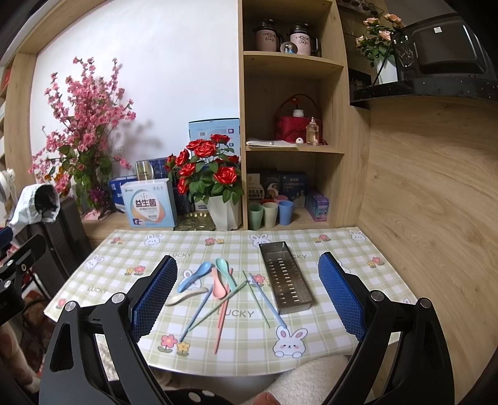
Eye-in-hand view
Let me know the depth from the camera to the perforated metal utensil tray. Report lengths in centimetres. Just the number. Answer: 49.3
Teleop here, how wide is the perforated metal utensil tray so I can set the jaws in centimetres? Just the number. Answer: 10.0
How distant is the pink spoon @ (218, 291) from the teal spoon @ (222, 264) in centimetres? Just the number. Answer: 11.7
